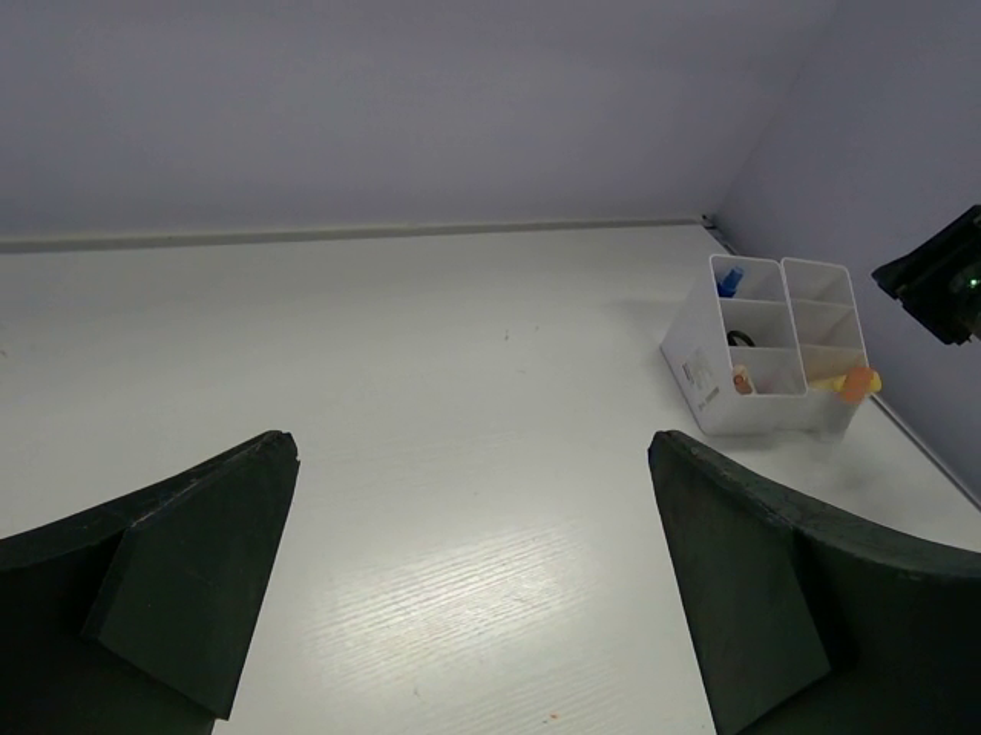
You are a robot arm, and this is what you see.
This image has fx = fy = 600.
Measured across, the white organizer tray comes to 23 cm.
The range from the camera to the white organizer tray is 67 cm.
